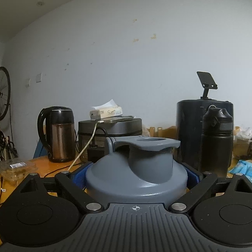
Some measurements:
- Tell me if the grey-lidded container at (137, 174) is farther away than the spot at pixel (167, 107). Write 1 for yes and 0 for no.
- 0
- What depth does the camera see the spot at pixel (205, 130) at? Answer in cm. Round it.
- Close to 28 cm.
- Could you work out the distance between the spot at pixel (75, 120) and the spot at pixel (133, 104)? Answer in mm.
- approx 528 mm
